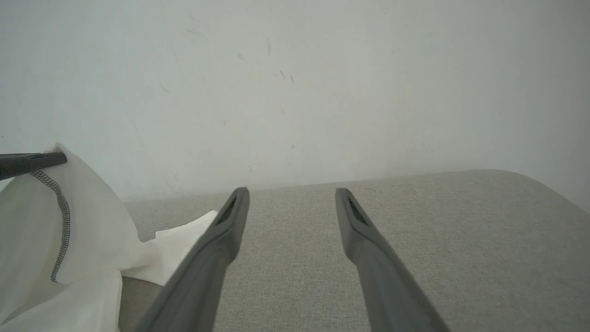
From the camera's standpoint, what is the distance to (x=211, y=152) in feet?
1.958

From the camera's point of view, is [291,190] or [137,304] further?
[291,190]

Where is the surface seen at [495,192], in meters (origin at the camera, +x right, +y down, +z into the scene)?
(0.330, 0.044, 0.361)

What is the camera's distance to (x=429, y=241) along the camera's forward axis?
0.283m

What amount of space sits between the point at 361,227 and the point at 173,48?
0.558m

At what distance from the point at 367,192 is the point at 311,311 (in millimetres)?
237

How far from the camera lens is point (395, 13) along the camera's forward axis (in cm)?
40.5

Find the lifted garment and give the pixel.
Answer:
(82,222)

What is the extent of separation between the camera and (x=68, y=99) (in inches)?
22.42

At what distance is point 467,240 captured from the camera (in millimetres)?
277

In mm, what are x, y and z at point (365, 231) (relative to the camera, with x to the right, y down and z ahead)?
(26, 24, 81)

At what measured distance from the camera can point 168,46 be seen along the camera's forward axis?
477mm

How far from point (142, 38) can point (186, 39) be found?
0.102m

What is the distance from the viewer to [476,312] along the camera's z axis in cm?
20.2

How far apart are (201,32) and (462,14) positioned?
0.496m

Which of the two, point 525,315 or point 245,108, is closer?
point 525,315

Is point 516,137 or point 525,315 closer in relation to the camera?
point 525,315

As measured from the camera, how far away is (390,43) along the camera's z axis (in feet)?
1.413
